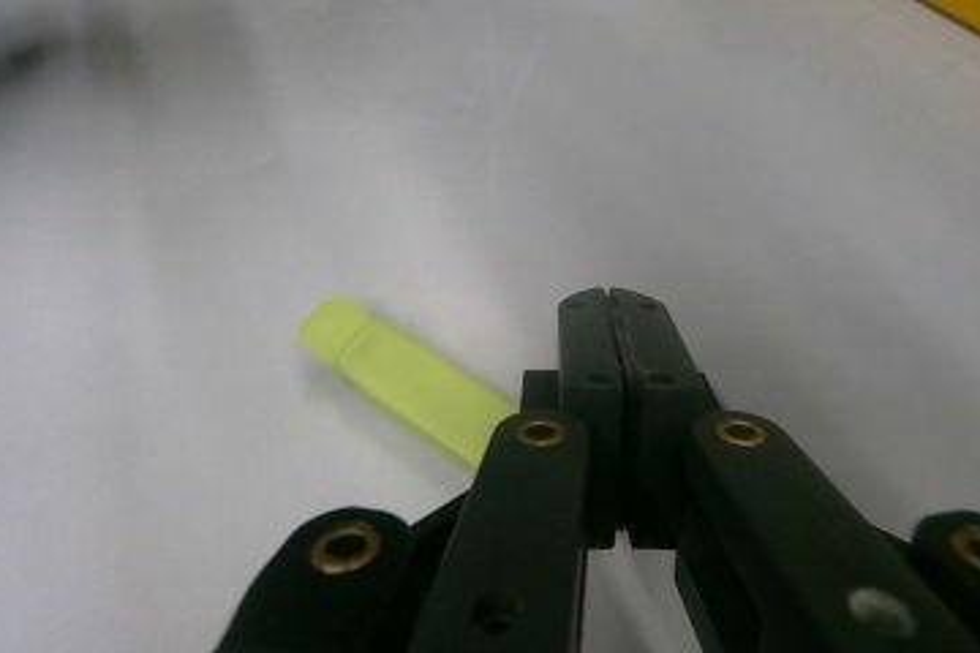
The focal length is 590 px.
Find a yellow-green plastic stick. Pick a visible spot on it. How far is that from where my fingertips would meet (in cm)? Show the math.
Where the fingertips would meet: pixel (606, 360), depth ≈ 11.2 cm
Yellow-green plastic stick: pixel (404, 379), depth ≈ 11.7 cm
Ahead = object depth - fingertip depth = 11.7 - 11.2 = 0.5 cm
Right of the fingertips ≈ -4.0 cm
Down from the fingertips ≈ 0.4 cm
Distance = √(ahead² + right² + down²) = √(0.5² + (-4.0)² + 0.4²) = 4.1 cm
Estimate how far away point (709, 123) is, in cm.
15.2
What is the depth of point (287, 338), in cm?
12.9
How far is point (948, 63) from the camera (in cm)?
15.6
